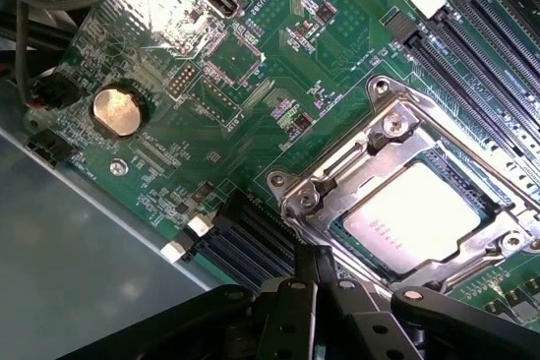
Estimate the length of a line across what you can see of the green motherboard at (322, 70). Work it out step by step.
True span ≈ 17.3 cm
Edge pixels: (57, 70), (521, 70)
Span in the image = 521 - 57 = 464 px
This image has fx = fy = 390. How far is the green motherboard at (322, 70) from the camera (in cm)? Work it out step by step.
Depth = focal length * true span / span in the image = 390 * 17.3 / 464 = 14.5 cm
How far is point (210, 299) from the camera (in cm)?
9.7
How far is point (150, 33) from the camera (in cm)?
14.4
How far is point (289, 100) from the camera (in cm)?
14.8
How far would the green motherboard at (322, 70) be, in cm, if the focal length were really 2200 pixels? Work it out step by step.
Depth = focal length * true span / span in the image = 2200 * 17.3 / 464 = 82.0 cm
